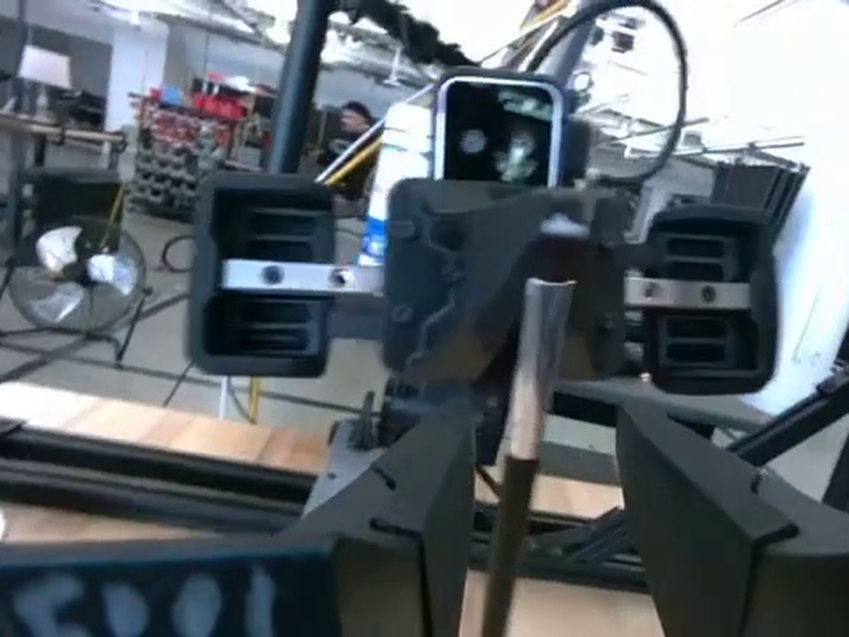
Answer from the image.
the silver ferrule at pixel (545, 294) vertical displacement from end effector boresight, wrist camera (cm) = 1.9 up
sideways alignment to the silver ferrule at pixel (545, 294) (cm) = 0.1 left
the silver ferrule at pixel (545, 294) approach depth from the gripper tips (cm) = 2.0
